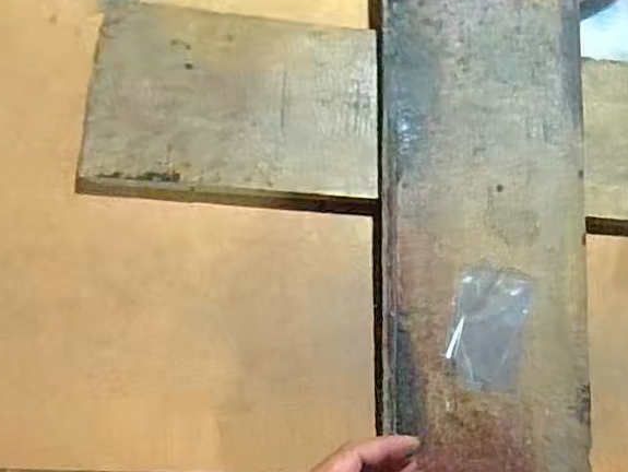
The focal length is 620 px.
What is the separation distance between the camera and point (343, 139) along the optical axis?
0.580 m

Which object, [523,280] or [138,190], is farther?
[138,190]

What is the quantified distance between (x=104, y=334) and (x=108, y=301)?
0.095 feet

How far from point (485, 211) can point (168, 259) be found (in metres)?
0.278

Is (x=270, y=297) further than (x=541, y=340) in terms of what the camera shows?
Yes

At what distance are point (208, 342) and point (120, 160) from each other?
16.9 cm

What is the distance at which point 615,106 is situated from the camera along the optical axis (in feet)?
1.900

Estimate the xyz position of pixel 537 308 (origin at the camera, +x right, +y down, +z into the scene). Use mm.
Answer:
(196, 63, 514)

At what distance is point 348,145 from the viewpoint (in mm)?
578

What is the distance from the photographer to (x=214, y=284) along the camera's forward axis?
570 millimetres

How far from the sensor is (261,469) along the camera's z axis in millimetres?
534

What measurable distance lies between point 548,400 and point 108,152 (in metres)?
0.429

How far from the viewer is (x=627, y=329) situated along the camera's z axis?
535mm

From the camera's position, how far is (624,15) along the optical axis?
624 mm

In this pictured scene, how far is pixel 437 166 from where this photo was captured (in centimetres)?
54.0

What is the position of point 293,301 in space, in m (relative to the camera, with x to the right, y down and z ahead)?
(-0.015, 0.060, 0.574)

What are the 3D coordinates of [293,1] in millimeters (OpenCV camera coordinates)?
(-13, -221, 636)

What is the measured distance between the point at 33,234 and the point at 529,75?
450 mm

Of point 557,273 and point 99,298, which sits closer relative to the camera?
point 557,273

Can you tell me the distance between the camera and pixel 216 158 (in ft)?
1.888

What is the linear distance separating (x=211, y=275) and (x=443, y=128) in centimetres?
24.2
